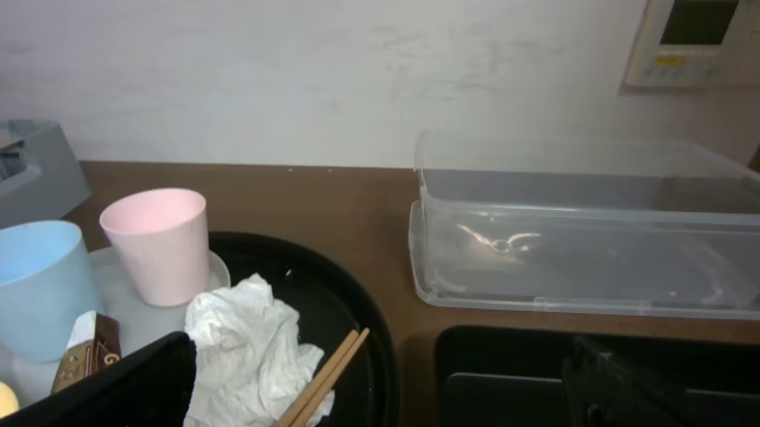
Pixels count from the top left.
1. If a push sent the pink cup at pixel (170,247) sliding away from the light blue cup at pixel (49,290), which direction would it head from the camera's viewpoint, right or left?
Right
2. If the wrist camera rolled 180 degrees about its lens axis, on which side of the pink cup at pixel (170,247) would the light blue cup at pixel (49,290) appear, right or left?
Right
